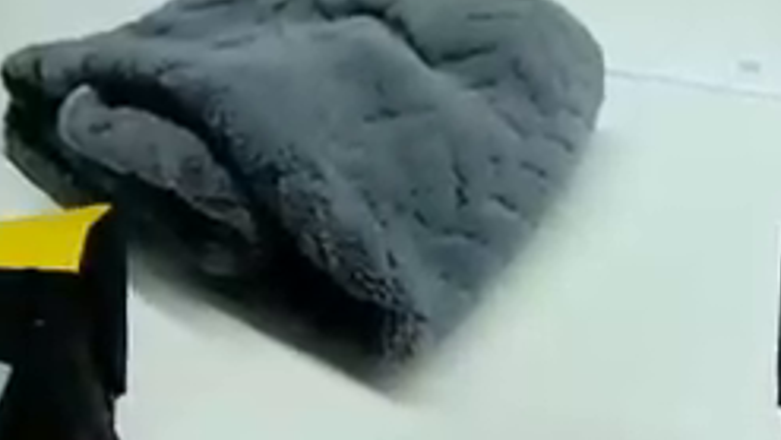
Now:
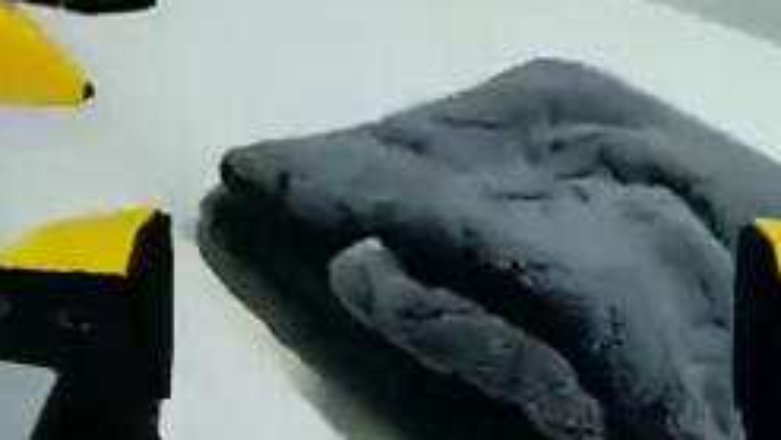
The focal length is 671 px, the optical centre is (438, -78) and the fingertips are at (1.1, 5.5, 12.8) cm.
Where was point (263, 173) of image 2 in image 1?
[25, 67]
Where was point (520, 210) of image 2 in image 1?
[222, 52]
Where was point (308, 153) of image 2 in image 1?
[63, 46]
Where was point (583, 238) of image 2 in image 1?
[263, 61]
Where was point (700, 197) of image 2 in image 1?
[395, 16]
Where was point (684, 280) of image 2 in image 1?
[357, 81]
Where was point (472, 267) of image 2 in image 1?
[151, 90]
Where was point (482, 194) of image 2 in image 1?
[197, 48]
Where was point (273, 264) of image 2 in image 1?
[48, 142]
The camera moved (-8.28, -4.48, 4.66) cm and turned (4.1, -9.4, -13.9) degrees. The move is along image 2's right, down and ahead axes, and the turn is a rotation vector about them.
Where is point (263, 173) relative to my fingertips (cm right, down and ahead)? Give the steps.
In image 1: (25, 67)
Lens distortion: too large to triangulate
Estimated depth ≈ 20.8 cm
Right of the camera ≈ -5.8 cm
Down from the camera ≈ 8.4 cm
From the fingertips = (right, down, depth) - fingertips = (-5.8, 8.4, 20.8) - (1.1, 5.5, 12.8) = (-6.9, 2.9, 8.0) cm
Between the fingers? no
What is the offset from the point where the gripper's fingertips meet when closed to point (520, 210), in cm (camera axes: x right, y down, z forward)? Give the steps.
In image 1: (222, 52)
Lens distortion: too large to triangulate
Estimated depth ≈ 20.4 cm
Right of the camera ≈ 2.7 cm
Down from the camera ≈ 9.4 cm
From the fingertips = (right, down, depth) - fingertips = (2.7, 9.4, 20.4) - (1.1, 5.5, 12.8) = (1.6, 3.9, 7.6) cm
Between the fingers? no
